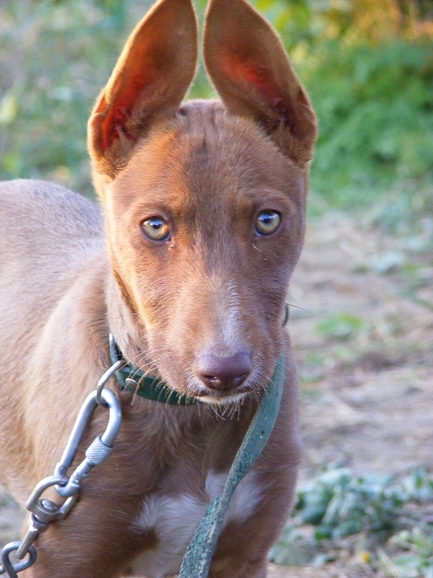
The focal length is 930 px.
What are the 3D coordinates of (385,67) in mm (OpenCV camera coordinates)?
(1629, -2132, 9000)

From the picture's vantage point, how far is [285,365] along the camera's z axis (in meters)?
2.96

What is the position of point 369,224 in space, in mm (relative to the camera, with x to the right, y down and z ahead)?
(1327, -560, 8094)

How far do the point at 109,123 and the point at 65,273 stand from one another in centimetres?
84

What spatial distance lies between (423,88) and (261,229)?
22.9 ft

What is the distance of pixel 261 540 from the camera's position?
2.92m

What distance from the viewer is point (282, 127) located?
272cm

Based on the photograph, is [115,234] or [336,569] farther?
[336,569]

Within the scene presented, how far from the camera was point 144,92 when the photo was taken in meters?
2.63

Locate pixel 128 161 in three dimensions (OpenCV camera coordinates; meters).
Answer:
(-0.25, -0.36, 2.63)

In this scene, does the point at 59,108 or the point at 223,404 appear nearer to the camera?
the point at 223,404

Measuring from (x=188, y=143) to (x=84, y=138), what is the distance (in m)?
5.95

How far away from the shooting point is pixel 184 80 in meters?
2.63

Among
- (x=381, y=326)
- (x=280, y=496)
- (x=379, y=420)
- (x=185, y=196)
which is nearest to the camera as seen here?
(x=185, y=196)

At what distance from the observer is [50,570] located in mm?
2691

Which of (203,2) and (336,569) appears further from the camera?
(203,2)

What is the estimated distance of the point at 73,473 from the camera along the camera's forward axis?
2.57 m

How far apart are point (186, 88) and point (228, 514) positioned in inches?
49.6

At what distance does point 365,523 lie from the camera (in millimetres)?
3951

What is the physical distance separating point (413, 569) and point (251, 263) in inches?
67.7

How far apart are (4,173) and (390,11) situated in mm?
4317

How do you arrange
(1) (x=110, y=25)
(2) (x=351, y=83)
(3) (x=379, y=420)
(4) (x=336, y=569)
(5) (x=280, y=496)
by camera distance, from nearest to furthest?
(5) (x=280, y=496) < (4) (x=336, y=569) < (3) (x=379, y=420) < (1) (x=110, y=25) < (2) (x=351, y=83)

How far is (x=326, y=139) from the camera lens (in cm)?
926
